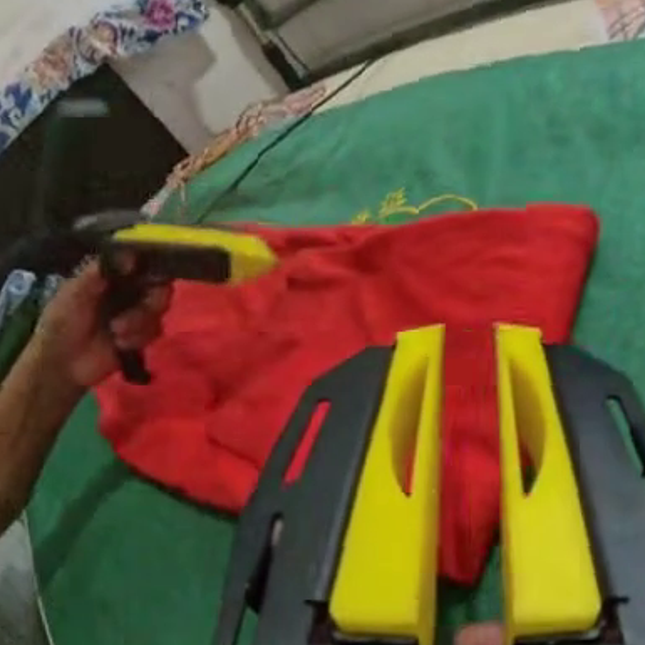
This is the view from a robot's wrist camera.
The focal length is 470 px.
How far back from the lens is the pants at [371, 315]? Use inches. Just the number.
14.2
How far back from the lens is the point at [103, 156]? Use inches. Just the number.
54.4
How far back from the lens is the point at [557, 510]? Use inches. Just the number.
2.5
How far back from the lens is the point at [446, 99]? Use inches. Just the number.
20.2
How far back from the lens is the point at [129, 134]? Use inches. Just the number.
55.9
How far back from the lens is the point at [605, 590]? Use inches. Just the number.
2.0
